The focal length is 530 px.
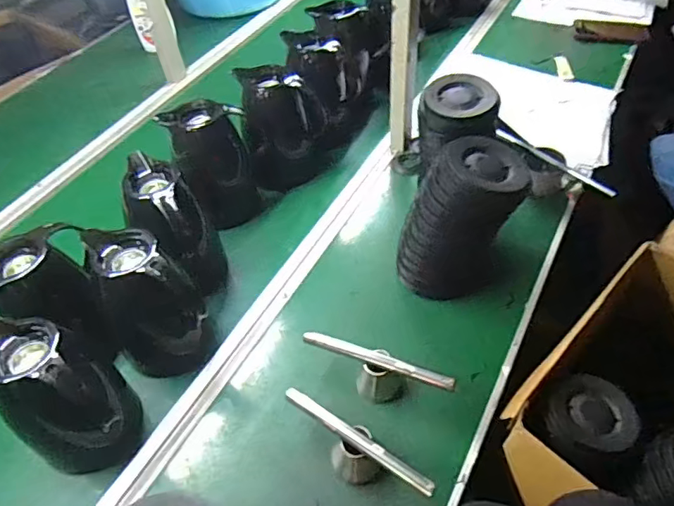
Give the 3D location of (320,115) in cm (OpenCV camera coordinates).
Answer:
(-2.9, -24.6, 95.5)

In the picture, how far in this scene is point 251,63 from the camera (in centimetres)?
93.4

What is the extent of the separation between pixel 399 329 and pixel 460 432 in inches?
6.78

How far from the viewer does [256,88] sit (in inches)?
35.17

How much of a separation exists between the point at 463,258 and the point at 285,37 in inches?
21.00

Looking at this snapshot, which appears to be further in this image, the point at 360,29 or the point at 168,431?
the point at 360,29

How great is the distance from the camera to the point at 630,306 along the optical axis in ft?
3.157

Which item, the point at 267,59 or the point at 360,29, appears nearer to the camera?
the point at 267,59

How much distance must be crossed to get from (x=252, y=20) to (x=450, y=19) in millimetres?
535

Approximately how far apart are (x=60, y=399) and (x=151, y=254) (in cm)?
18.6

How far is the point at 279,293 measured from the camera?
0.834 meters

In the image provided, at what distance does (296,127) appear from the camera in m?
0.933

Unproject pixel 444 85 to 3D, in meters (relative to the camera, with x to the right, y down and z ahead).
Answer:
(0.168, -0.261, 0.830)

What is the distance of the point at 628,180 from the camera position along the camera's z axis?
5.495ft

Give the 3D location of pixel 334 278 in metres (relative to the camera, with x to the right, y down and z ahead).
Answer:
(-0.004, 0.040, 0.844)

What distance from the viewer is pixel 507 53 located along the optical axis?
1261 mm

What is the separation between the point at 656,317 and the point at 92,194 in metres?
1.096

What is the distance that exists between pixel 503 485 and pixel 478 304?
0.247 m

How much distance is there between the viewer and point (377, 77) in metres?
1.111

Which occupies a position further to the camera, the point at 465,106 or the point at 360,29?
the point at 360,29

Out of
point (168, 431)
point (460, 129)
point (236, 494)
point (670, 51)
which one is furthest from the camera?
point (670, 51)

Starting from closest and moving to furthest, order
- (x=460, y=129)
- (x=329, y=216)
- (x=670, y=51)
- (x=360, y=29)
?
(x=460, y=129)
(x=329, y=216)
(x=360, y=29)
(x=670, y=51)

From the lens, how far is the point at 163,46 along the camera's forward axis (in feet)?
3.894
